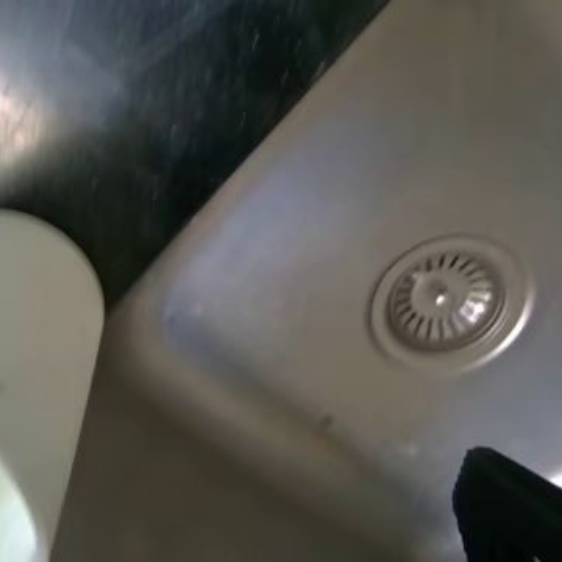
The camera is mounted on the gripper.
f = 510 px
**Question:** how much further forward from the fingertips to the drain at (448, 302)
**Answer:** Still 79 mm.

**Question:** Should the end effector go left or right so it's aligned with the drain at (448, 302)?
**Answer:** Easy: right.

